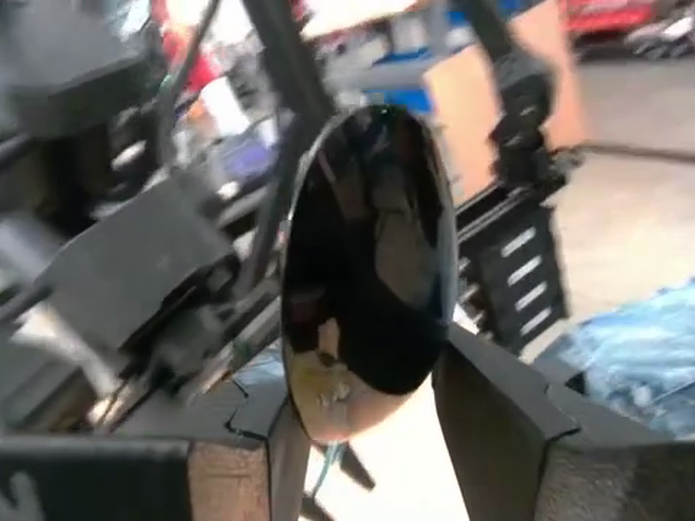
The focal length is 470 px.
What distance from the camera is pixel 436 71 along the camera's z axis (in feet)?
5.959

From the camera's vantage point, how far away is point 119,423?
0.558ft

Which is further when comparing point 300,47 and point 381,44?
point 381,44

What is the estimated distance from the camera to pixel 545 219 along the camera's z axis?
1.927 feet

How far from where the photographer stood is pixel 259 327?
197mm

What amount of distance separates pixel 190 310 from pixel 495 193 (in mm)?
514

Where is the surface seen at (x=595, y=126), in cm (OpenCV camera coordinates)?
(122.1, -65.9, 234.9)

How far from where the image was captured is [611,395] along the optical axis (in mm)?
590

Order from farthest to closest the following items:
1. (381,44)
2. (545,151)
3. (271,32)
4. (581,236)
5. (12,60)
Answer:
(381,44), (581,236), (545,151), (271,32), (12,60)

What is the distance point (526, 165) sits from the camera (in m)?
0.569

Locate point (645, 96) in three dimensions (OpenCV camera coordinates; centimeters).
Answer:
(150.0, -82.9, 241.2)

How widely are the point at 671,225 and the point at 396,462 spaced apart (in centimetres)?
169.3

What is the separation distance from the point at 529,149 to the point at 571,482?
21.82 inches

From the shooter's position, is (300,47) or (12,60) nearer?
(12,60)

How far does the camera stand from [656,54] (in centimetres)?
258.0

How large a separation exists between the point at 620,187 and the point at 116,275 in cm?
214.9

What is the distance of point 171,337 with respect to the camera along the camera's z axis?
178 millimetres

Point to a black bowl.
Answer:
(368, 248)
